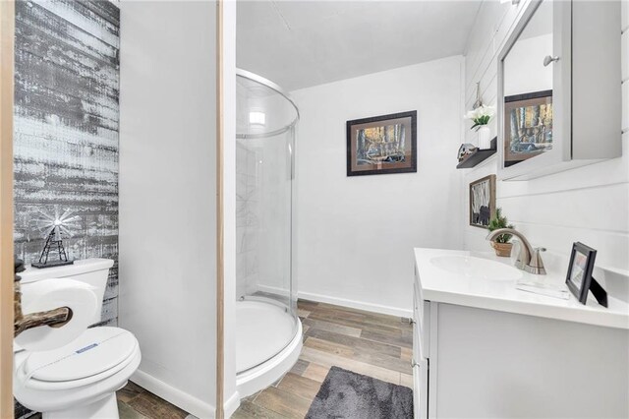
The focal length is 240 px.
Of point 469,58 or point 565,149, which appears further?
point 469,58

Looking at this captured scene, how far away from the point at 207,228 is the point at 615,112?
5.08 feet

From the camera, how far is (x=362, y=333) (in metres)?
2.04

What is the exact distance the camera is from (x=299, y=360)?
1.70 metres

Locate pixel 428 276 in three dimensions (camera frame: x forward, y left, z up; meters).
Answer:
(0.89, -0.42, -0.25)

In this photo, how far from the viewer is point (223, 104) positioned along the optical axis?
118 centimetres

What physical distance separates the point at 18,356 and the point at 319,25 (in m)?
2.58

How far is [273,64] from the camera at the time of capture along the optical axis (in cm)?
235

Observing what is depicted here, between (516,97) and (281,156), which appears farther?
(281,156)

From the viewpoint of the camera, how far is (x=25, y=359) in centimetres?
100

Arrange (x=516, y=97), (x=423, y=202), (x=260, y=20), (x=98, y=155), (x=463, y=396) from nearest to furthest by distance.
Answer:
(x=463, y=396), (x=516, y=97), (x=98, y=155), (x=260, y=20), (x=423, y=202)

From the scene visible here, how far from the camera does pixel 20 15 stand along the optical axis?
1.16 m

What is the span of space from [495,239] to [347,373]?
47.8 inches

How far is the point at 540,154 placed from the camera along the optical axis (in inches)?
35.6

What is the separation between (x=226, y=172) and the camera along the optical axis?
1.21 meters

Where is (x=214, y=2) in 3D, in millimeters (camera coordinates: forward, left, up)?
(1156, 481, 997)

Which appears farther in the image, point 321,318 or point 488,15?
point 321,318

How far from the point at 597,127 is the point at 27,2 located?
96.1 inches

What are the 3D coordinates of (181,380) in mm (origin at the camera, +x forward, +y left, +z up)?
(1286, 714, -914)

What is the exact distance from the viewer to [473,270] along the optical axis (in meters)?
1.09

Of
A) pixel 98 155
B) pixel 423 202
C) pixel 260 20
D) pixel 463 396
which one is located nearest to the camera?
pixel 463 396

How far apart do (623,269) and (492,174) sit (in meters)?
0.98

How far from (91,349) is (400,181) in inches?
96.0
